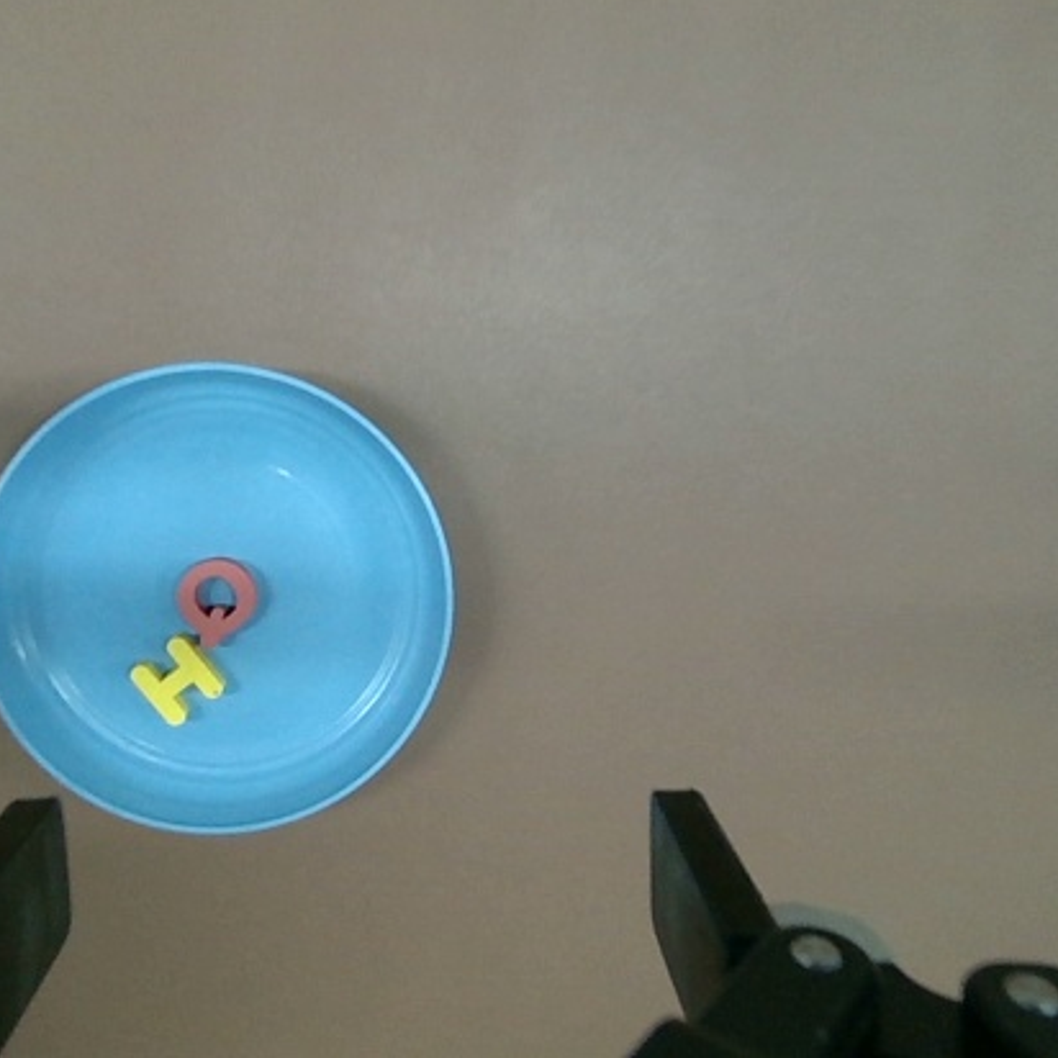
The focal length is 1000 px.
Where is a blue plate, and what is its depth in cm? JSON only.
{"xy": [178, 466], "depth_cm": 41.7}
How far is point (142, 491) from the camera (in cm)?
41.8
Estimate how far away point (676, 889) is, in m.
0.132
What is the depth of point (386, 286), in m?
0.422
